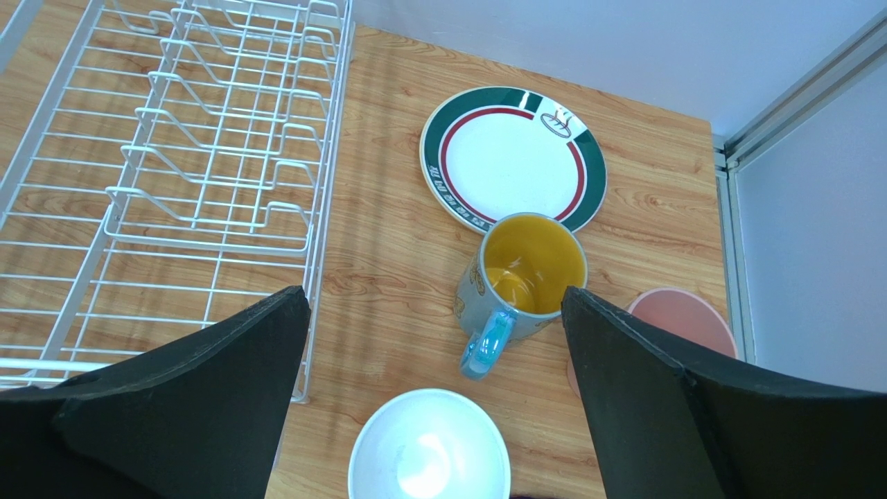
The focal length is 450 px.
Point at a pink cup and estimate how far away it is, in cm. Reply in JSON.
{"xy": [666, 307], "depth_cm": 34.5}
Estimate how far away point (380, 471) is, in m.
0.349
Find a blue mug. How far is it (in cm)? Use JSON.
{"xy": [528, 260], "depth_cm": 41.4}
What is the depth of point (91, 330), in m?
0.373
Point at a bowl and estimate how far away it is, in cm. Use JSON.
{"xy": [429, 454], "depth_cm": 36.6}
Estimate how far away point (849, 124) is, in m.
0.472
